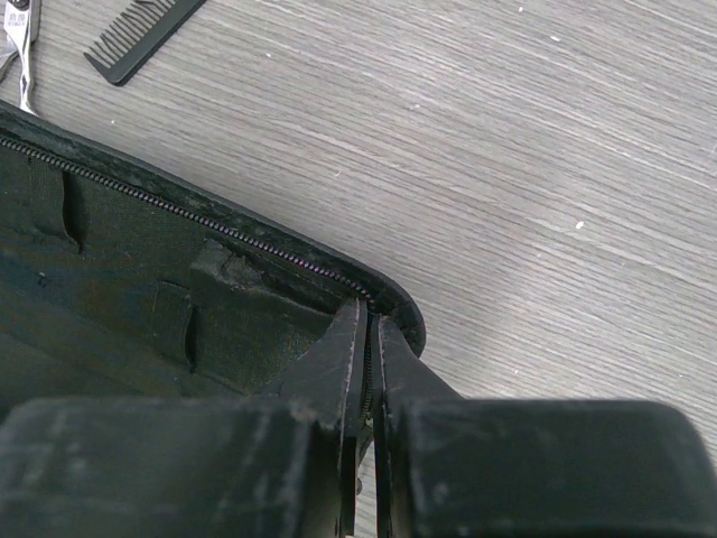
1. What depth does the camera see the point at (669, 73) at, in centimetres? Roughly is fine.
22 centimetres.
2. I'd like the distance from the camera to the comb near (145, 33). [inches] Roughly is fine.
9 inches.
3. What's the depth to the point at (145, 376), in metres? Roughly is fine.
0.21 metres.
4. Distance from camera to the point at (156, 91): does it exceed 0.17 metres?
Yes.
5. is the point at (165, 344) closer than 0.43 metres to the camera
Yes.
